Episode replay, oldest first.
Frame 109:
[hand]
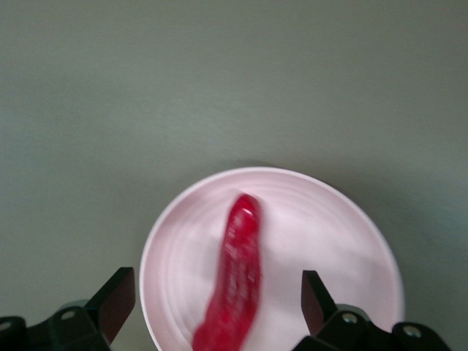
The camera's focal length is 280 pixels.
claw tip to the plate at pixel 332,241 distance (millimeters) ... 98
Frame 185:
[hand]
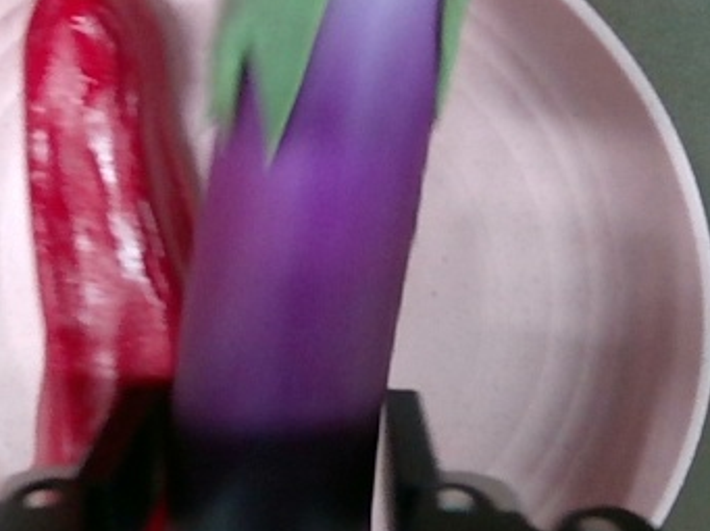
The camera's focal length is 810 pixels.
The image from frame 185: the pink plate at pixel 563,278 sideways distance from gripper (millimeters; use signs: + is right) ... +64
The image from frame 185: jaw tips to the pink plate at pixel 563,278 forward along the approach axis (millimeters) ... 17
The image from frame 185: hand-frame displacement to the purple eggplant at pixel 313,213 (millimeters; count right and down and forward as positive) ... [+10, -58, -41]
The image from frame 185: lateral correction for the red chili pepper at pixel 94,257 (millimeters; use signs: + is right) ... -33
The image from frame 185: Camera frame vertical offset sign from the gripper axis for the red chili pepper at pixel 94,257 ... up
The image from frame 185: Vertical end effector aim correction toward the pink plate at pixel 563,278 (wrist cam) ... up
